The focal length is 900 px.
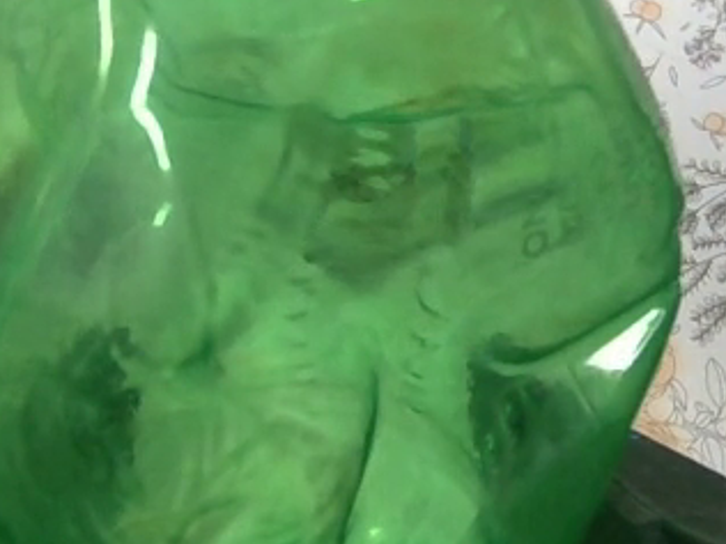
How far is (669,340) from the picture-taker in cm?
39.3

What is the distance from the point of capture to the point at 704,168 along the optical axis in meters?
0.42

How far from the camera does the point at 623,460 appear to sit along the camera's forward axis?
96 millimetres

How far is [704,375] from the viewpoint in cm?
38.8

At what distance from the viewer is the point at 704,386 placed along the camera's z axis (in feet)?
1.27

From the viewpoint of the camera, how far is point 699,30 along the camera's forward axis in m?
0.44
